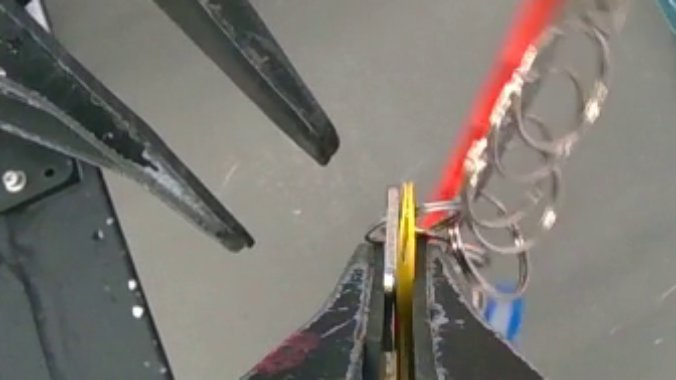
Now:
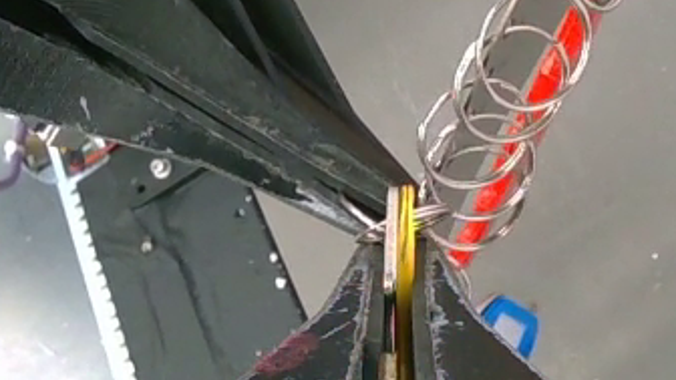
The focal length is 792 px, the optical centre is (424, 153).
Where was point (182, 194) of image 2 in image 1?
[35, 210]
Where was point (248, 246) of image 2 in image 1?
[105, 270]
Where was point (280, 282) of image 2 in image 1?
[137, 311]
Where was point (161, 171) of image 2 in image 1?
[15, 184]
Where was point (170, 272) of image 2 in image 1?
[13, 293]
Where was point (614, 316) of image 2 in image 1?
hidden
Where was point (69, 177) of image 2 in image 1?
out of view
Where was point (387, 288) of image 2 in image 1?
on the gripper
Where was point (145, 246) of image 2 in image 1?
out of view
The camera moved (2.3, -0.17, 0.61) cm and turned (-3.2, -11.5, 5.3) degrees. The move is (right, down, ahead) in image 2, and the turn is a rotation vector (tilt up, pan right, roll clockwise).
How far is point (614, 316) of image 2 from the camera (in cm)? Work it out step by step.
Same point in image 1: hidden, so can't triangulate
Estimated depth: about 41.9 cm
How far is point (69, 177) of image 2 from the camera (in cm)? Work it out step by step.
Same point in image 1: out of view, so can't triangulate
Estimated depth: about 55.5 cm
